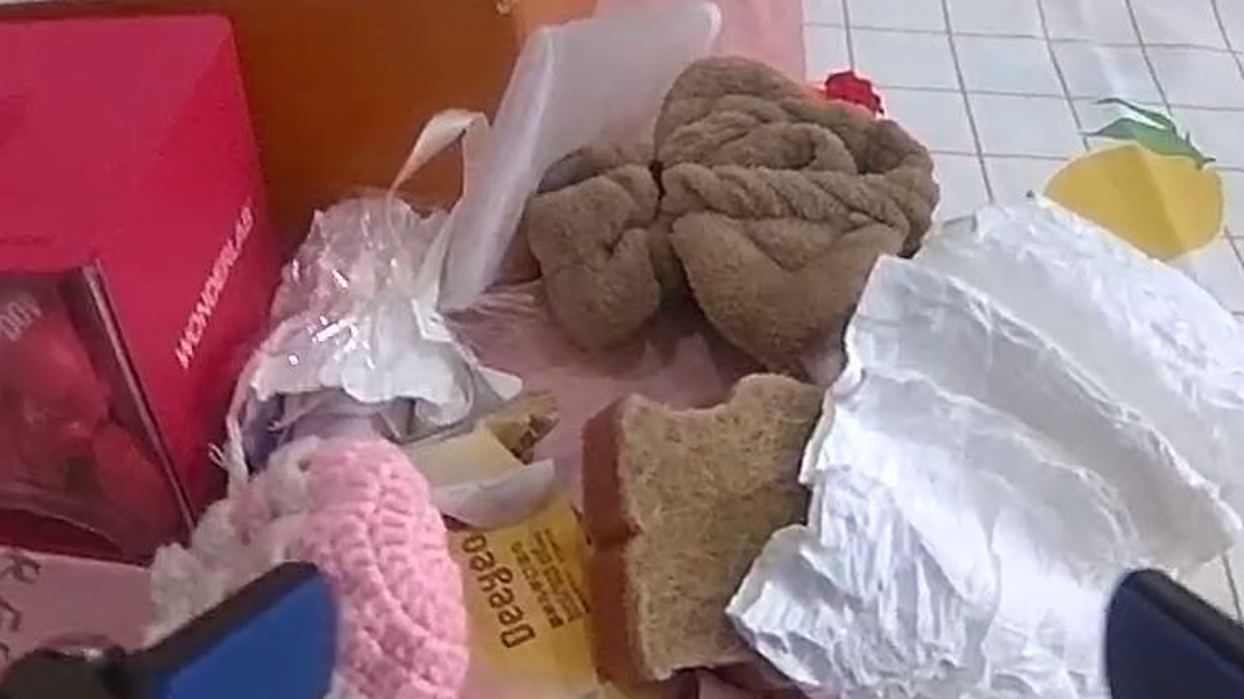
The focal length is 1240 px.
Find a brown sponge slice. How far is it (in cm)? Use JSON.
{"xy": [683, 496], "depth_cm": 27.6}
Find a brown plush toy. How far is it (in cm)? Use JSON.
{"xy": [765, 199], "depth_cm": 37.9}
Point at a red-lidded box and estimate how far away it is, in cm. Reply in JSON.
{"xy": [27, 258], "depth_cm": 25.9}
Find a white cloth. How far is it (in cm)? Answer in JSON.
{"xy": [1039, 422], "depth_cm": 29.7}
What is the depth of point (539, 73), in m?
0.334
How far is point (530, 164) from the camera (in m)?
0.354
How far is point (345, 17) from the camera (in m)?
0.355
